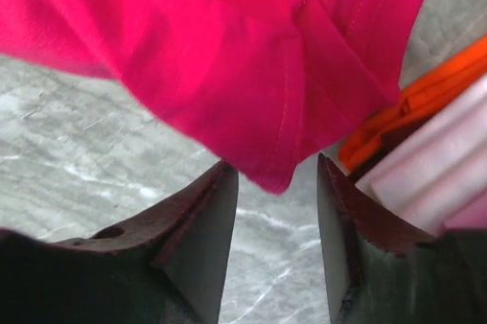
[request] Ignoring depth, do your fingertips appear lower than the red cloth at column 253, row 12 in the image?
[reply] yes
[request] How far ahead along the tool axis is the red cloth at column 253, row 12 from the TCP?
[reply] roughly 1.7 cm
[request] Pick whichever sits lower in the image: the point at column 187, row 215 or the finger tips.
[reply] the point at column 187, row 215
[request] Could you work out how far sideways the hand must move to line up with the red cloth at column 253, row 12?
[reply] 0.6 cm left
